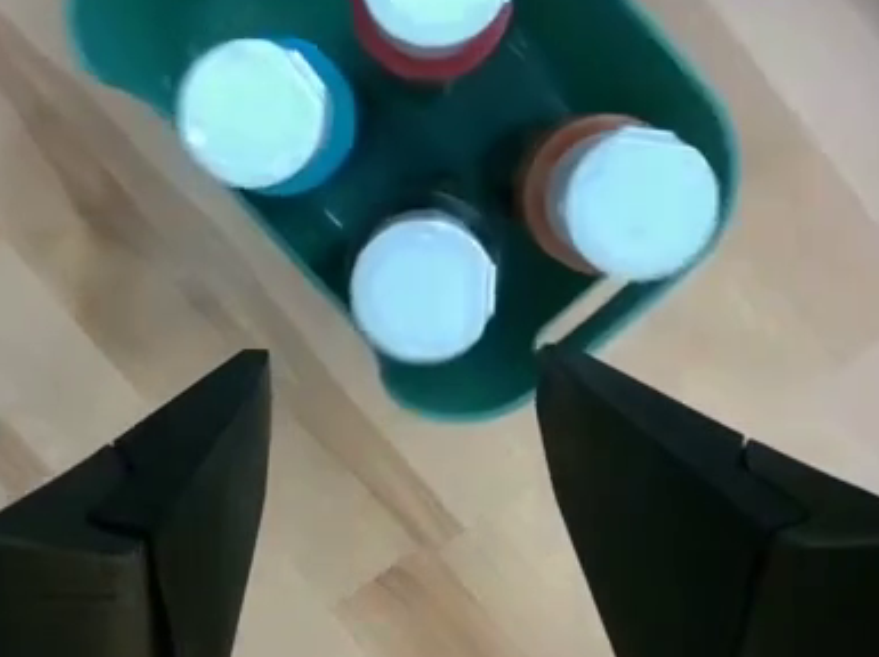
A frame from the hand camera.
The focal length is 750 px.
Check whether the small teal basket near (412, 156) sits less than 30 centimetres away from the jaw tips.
yes
